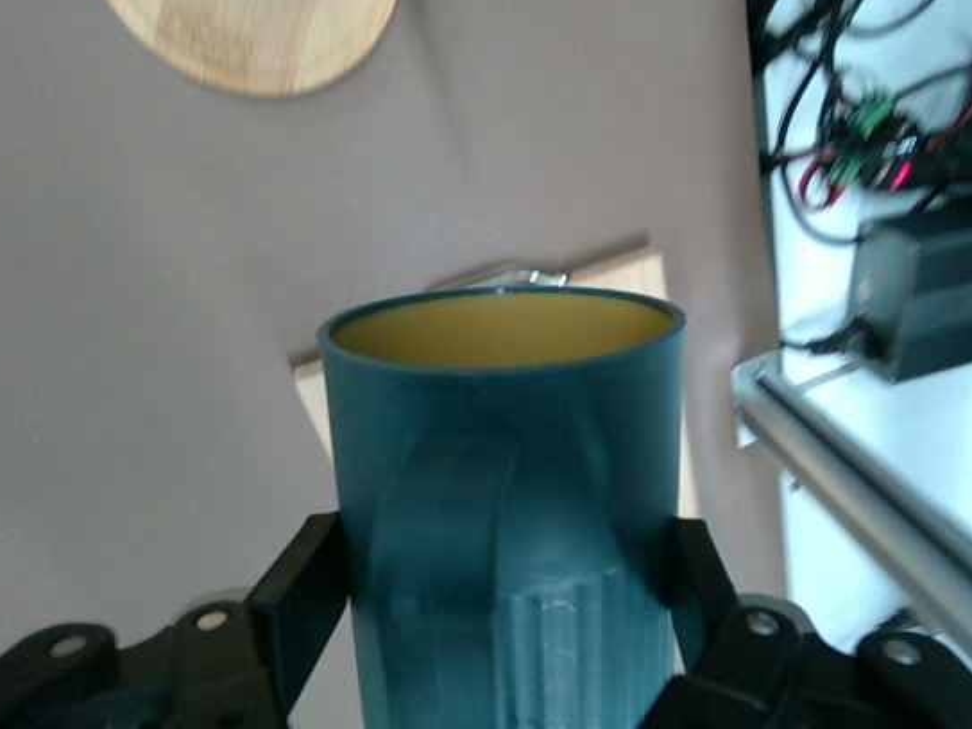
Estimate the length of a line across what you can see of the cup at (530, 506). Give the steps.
True span ~ 6.7 cm
Edge pixels: (341, 506), (677, 506)
Span in pixels = 677 - 341 = 336 px
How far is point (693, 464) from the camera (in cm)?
55.6
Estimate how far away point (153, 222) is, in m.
0.362
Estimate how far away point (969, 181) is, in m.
0.507
